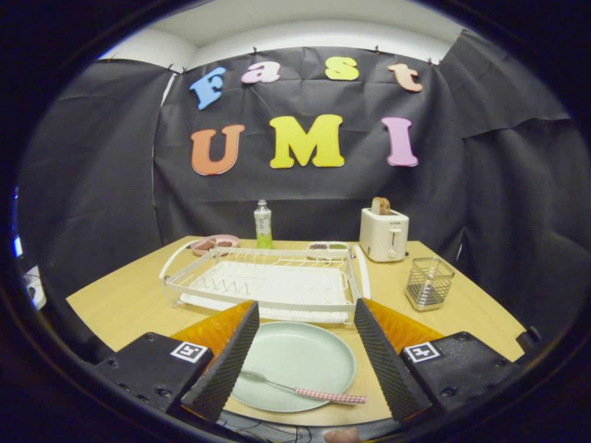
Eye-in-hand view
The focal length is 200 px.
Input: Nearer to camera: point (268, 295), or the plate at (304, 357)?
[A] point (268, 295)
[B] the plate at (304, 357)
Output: B
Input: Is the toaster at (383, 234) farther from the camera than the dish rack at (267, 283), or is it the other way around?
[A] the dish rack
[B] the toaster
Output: B
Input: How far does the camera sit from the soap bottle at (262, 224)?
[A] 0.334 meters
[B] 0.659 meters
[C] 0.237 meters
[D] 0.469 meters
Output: B
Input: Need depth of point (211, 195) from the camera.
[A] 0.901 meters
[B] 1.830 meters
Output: A
